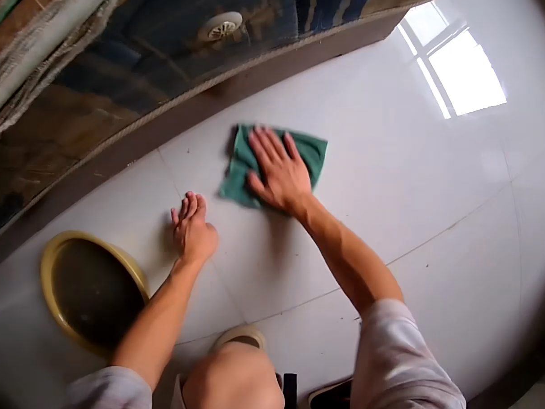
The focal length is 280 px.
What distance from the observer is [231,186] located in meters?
0.561

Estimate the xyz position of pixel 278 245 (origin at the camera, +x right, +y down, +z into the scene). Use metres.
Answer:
(0.013, 0.086, 0.574)

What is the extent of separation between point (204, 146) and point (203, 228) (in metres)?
0.180

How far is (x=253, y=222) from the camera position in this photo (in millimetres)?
570

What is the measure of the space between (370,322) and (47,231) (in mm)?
834

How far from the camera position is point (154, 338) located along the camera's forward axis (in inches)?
12.57

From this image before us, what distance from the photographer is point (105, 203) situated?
0.586 metres

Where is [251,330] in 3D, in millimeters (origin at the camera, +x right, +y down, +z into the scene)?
(-43, 297, 601)

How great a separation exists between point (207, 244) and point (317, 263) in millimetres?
249

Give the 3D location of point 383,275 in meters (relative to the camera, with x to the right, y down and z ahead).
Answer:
(0.166, 0.104, 0.376)

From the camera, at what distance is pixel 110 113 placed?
233 millimetres

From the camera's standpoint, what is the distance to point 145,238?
23.44 inches

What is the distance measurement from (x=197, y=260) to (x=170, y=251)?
166 millimetres

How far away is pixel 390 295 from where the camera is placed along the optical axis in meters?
0.359

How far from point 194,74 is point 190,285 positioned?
0.325m

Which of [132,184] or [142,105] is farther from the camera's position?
[132,184]

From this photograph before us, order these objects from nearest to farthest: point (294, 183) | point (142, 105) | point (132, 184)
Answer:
point (142, 105)
point (294, 183)
point (132, 184)

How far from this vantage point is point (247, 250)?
58.2 centimetres

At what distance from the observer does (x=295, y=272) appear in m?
0.590

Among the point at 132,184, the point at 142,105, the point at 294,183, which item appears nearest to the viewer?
the point at 142,105

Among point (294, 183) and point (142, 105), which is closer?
point (142, 105)

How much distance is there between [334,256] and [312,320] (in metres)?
0.261
